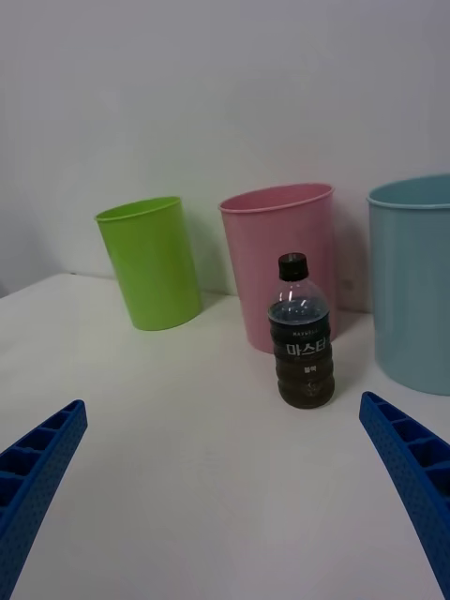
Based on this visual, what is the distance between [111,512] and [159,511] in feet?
0.166

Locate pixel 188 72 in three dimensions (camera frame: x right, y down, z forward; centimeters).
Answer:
(-5.4, -38.8, 61.5)

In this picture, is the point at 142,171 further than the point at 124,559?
Yes

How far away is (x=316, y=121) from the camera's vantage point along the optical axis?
535mm

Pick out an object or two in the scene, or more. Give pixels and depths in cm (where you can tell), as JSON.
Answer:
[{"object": "lime green bin", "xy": [151, 263], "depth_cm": 64.5}, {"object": "PET bottle", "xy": [302, 347], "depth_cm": 39.9}, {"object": "light blue bin", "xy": [412, 282], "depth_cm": 38.1}, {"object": "pink bin", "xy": [272, 254]}]

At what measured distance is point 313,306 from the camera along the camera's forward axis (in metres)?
0.391

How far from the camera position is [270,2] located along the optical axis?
0.502 m

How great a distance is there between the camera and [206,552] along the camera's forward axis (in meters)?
0.308

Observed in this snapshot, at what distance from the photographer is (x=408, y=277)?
383 millimetres

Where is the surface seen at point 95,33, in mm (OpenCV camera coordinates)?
(-238, -510, 688)

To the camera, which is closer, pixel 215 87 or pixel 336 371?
pixel 336 371

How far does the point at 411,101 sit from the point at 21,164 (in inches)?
39.10

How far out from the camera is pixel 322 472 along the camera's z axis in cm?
35.8

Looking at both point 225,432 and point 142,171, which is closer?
point 225,432

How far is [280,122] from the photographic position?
0.565m

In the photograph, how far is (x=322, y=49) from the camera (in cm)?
49.0

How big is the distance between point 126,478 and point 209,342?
0.273 metres

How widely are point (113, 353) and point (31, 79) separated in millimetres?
688
